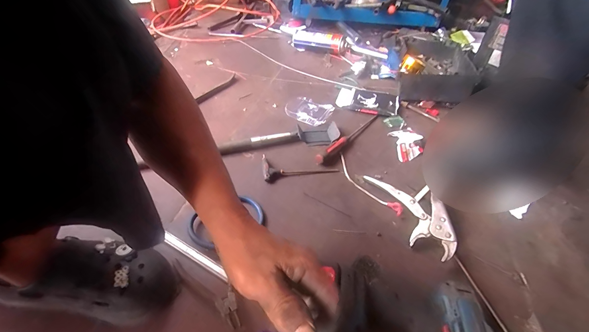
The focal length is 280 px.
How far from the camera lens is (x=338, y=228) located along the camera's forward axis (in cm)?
52.4

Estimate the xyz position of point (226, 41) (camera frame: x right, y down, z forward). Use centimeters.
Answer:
(-28.3, -52.2, 118.5)

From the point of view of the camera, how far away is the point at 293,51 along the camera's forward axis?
1.214 meters

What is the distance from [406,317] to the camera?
0.370 m

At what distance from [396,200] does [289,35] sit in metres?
0.968

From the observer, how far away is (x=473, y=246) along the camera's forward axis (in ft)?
1.645

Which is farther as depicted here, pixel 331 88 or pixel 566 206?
pixel 331 88

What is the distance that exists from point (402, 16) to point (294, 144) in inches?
42.04

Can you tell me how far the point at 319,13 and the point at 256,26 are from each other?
1.025 ft

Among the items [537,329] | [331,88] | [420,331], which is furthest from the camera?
[331,88]

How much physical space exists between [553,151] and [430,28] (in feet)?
2.550

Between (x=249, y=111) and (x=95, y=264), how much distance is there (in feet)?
1.722

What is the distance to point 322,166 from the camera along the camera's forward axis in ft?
2.098

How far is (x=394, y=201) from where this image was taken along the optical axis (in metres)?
0.552

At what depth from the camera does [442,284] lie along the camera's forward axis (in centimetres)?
40.2

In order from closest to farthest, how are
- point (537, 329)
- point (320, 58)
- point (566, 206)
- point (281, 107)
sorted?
1. point (537, 329)
2. point (566, 206)
3. point (281, 107)
4. point (320, 58)

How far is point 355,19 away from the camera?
4.471 ft

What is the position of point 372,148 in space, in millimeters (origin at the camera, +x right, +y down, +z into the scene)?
(192, -43, 697)

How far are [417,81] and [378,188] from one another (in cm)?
46.2

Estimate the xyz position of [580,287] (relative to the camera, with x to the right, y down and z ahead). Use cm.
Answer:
(45.8, 19.4, 45.2)

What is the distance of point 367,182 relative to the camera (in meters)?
0.604

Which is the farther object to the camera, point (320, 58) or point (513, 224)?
point (320, 58)

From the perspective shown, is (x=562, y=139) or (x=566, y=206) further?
(x=562, y=139)
